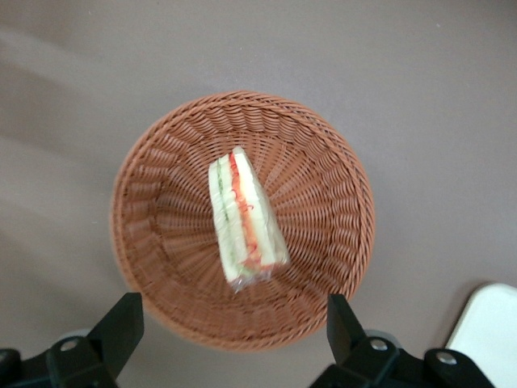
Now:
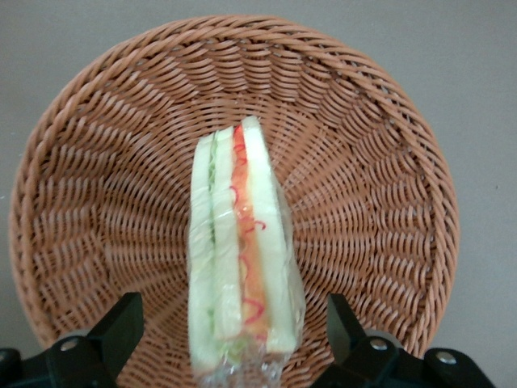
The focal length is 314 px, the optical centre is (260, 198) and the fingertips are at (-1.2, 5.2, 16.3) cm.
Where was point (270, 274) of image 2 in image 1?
[258, 229]
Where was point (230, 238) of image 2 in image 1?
[235, 216]
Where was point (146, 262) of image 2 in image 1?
[190, 246]
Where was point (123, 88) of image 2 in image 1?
[161, 144]
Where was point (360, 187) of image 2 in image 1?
[314, 175]
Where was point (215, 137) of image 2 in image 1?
[218, 162]
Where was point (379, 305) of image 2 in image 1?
[339, 247]
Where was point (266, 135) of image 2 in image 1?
[249, 155]
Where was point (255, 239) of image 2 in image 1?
[248, 214]
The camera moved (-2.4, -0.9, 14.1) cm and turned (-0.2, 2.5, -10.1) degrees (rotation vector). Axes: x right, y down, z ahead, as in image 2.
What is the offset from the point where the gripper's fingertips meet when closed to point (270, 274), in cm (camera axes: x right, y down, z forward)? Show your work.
Same point in image 1: (258, 229)
Lens distortion: small
Corrected for the turn = (258, 229) rotated by (0.2, -2.5, 10.1) degrees = (239, 226)
Disparity in y = 226 - 274 = -48 px
Pixels from centre = 226 - 198 = 28 px
Depth = (focal length × move down - pixels from centre × move ahead) / disparity = (314 × (-0.9) - 28 × 14.1) / (-48) = (-282.6 - 394.8) / (-48) = -677.4 / (-48) = 14.1 cm
Right of the camera = (x - centre x) × depth / focal length = (270 - 260) × 14.1 / 314 = 0.4 cm
Down from the camera = (y - centre y) × depth / focal length = (274 - 198) × 14.1 / 314 = 3.4 cm
From the fingertips = (right, down, depth) - fingertips = (0.4, 3.4, 14.1) - (-1.2, 5.2, 16.3) = (1.6, -1.8, -2.2) cm
Would closing now pinch that exact spot? no
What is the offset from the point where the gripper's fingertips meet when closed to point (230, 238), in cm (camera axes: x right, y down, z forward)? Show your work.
Same point in image 1: (235, 216)
Lens distortion: small
Corrected for the turn = (235, 216) rotated by (0.2, -2.5, 10.1) degrees = (219, 209)
Disparity in y = 209 - 238 = -29 px
Pixels from centre = 209 - 198 = 11 px
Depth = (focal length × move down - pixels from centre × move ahead) / disparity = (314 × (-0.9) - 11 × 14.1) / (-29) = (-282.6 - 155.1) / (-29) = -437.7 / (-29) = 15.1 cm
Right of the camera = (x - centre x) × depth / focal length = (230 - 260) × 15.1 / 314 = -1.4 cm
Down from the camera = (y - centre y) × depth / focal length = (238 - 198) × 15.1 / 314 = 1.9 cm
From the fingertips = (right, down, depth) - fingertips = (-1.4, 1.9, 15.1) - (-1.2, 5.2, 16.3) = (-0.2, -3.3, -1.2) cm
Would closing now pinch that exact spot? no
